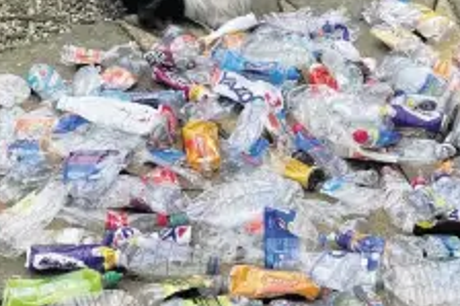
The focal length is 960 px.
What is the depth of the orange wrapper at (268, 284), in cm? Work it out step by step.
Edge pixels: (227, 279), (320, 290)
Actual span ≈ 31.1 cm
Span in pixels = sqrt((320 - 227)^2 + (290 - 279)^2) = 94 px
Depth = focal length * actual span / span in pixels = 960 * 31.1 / 94 = 317.6 cm
